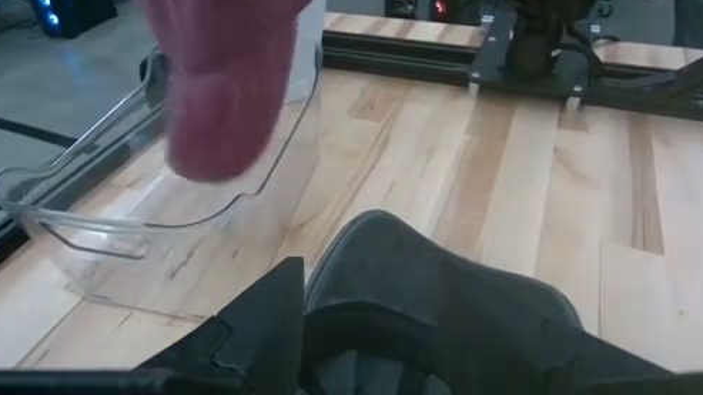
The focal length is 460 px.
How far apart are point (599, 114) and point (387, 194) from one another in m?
0.263

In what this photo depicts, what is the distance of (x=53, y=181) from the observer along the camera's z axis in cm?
41.5

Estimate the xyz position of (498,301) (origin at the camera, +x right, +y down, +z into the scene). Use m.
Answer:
(0.026, 0.018, 0.082)

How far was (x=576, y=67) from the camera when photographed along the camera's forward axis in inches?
20.63

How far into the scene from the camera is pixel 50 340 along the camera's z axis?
310mm

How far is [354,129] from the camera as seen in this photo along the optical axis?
503mm

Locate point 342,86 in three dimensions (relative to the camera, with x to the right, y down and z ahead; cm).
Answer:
(-1.1, -13.9, 57.8)

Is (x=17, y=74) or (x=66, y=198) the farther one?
(x=17, y=74)

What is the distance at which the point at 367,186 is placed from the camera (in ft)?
1.410

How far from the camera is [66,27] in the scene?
291.9cm

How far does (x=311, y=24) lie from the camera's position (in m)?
0.501

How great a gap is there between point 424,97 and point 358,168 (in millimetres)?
155

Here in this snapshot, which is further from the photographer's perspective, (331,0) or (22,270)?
(331,0)

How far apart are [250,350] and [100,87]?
9.148 ft

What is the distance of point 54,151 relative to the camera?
1979 millimetres
